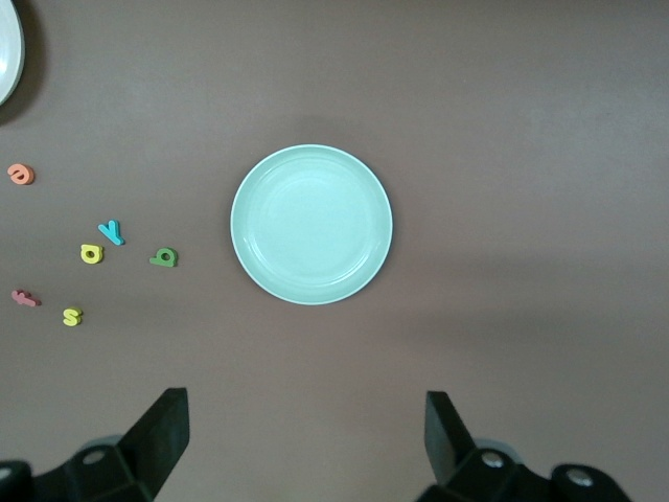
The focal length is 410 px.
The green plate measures 20.0 centimeters across.
